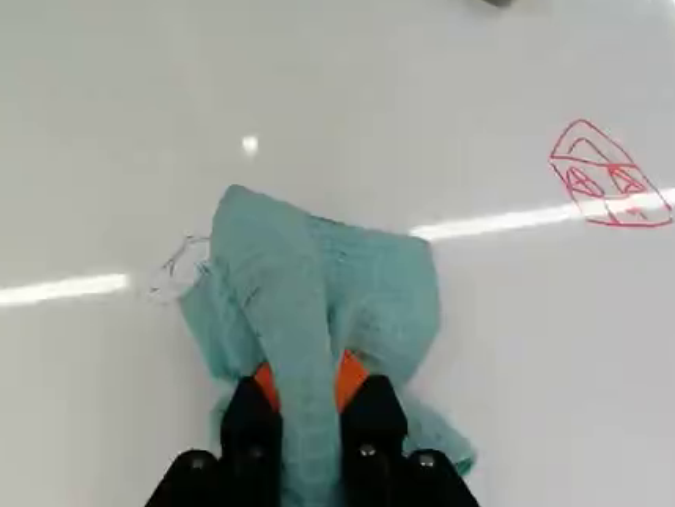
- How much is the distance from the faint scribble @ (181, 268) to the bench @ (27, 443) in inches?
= 5.5
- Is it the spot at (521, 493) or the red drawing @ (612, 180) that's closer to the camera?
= spot at (521, 493)
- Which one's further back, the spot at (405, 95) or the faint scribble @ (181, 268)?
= spot at (405, 95)
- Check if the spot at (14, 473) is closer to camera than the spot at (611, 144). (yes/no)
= yes
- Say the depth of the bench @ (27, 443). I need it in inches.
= 7.7
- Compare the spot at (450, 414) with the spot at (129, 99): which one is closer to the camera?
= spot at (450, 414)
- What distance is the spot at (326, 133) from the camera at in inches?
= 12.2
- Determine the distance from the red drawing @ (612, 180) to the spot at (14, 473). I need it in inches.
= 17.8
